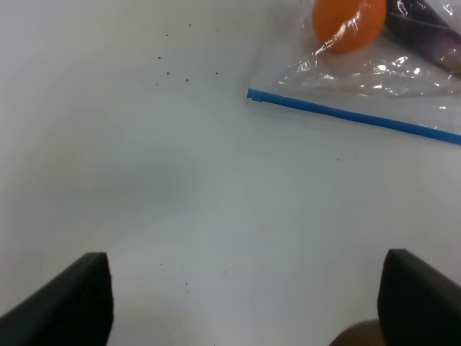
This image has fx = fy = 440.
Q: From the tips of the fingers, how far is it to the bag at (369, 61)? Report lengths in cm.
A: 21.7
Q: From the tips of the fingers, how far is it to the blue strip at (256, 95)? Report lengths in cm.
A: 18.7
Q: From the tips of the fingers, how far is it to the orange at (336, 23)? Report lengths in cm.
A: 19.3
